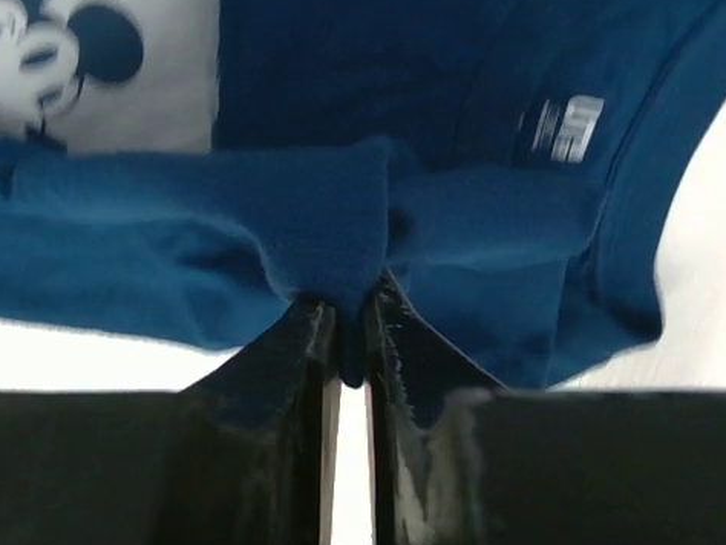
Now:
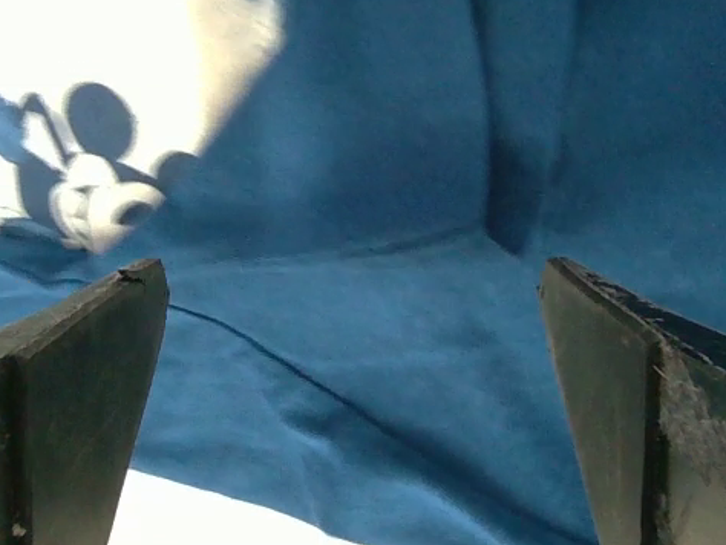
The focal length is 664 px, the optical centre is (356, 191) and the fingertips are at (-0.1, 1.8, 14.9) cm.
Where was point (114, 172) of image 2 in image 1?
[25, 15]
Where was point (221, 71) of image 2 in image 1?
out of view
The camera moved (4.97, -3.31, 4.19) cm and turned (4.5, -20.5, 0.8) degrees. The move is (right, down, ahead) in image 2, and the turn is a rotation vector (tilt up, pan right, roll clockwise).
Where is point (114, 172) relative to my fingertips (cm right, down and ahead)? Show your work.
In image 1: (25, 15)
Lens distortion: small
Corrected for the turn = (25, 15) rotated by (-4.5, 20.5, -0.8) degrees = (287, 87)
Disparity in x = 287 − 114 = 173 px
Pixels from centre = 287 − 356 = -69 px
Depth = (focal length × move right − pixels from centre × move ahead) / disparity = (664 × 4.97 − (-69) × 4.19) / 173 = (3300.08 − (-289.11)) / 173 = 3589.19 / 173 = 20.7 cm
Right of the camera = (x − centre x) × depth / focal length = (114 − 356) × 20.7 / 664 = -7.5 cm
Down from the camera = (y − centre y) × depth / focal length = (172 − 191) × 20.7 / 664 = -0.6 cm
From the fingertips = (right, down, depth) − fingertips = (-7.5, -0.6, 20.7) − (-0.1, 1.8, 14.9) = (-7.4, -2.4, 5.8) cm
Is that point where the fingertips would close? no
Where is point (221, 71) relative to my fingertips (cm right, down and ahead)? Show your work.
In image 1: out of view, so can't triangulate
Depth ≈ 18.0 cm
Right of the camera = (x − centre x) × depth / focal length = (221 − 356) × 18.0 / 664 = -3.7 cm
Down from the camera = (y − centre y) × depth / focal length = (71 − 191) × 18.0 / 664 = -3.3 cm
From the fingertips = (right, down, depth) − fingertips = (-3.7, -3.3, 18.0) − (-0.1, 1.8, 14.9) = (-3.6, -5.1, 3.1) cm
Is that point where the fingertips would close? no
